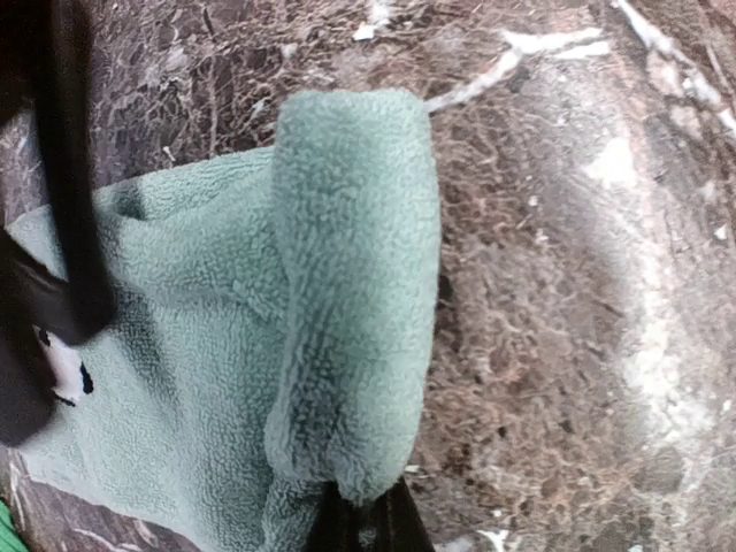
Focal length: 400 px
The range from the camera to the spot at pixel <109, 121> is 136 mm.
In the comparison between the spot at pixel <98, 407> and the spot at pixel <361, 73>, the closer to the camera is the spot at pixel <361, 73>.
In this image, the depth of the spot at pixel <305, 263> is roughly 77 mm.
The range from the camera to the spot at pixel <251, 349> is 108 mm.
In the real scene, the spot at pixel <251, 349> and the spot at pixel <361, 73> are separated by 84 mm, point to point.
